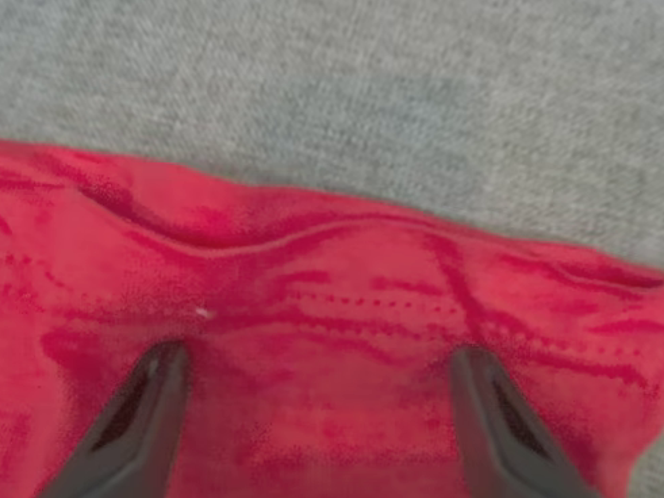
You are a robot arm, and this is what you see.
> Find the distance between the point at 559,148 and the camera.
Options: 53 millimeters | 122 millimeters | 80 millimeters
122 millimeters
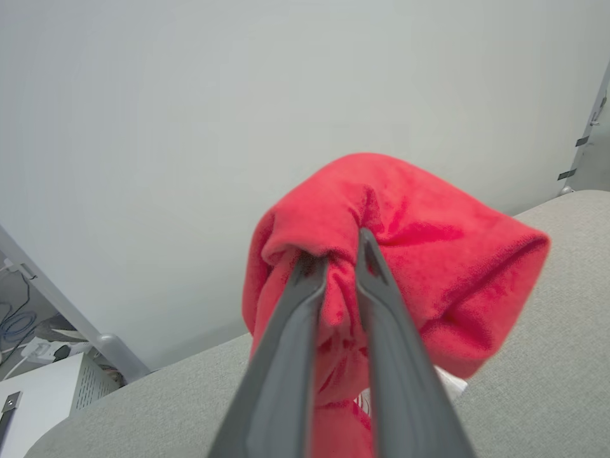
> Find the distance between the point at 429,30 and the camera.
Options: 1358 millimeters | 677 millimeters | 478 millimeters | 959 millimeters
478 millimeters
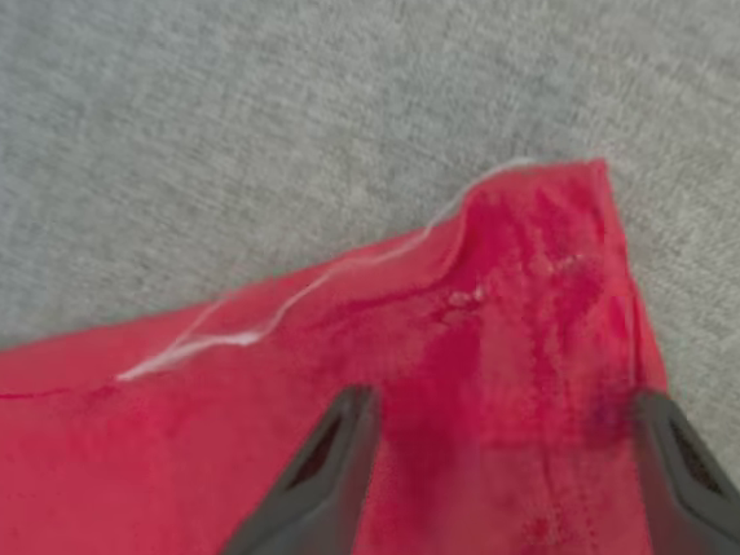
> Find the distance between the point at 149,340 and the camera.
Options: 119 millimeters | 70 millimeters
119 millimeters
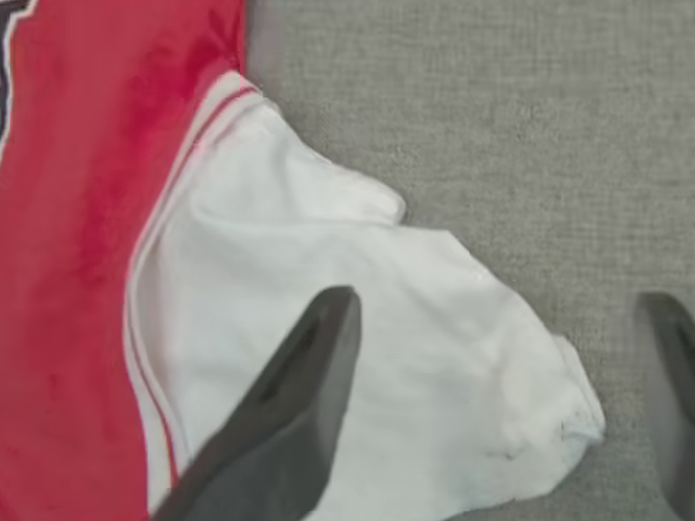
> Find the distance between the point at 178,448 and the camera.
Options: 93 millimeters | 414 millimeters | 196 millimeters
196 millimeters
